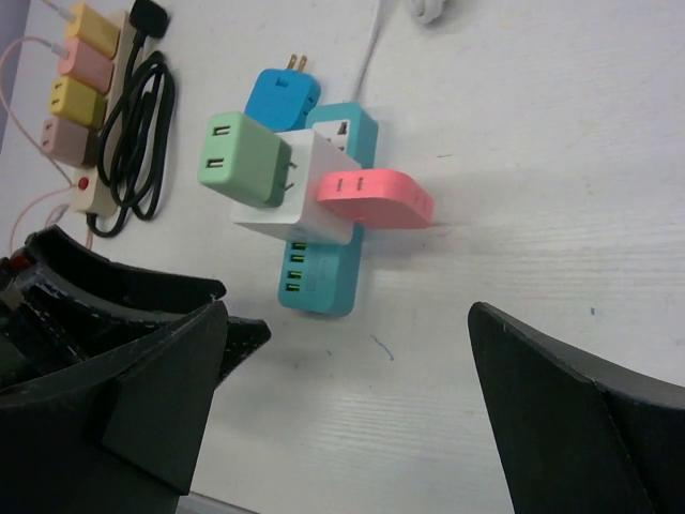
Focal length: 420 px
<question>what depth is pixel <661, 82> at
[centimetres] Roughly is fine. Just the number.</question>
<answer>25</answer>
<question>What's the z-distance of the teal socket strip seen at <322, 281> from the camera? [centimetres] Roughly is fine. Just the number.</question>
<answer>29</answer>
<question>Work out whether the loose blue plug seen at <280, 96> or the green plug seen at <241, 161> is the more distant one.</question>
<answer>loose blue plug</answer>
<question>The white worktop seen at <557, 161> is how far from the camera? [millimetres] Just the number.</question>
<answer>265</answer>
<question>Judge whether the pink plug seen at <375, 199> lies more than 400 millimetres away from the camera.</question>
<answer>No.</answer>
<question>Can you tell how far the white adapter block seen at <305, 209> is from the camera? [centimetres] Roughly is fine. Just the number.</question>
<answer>24</answer>
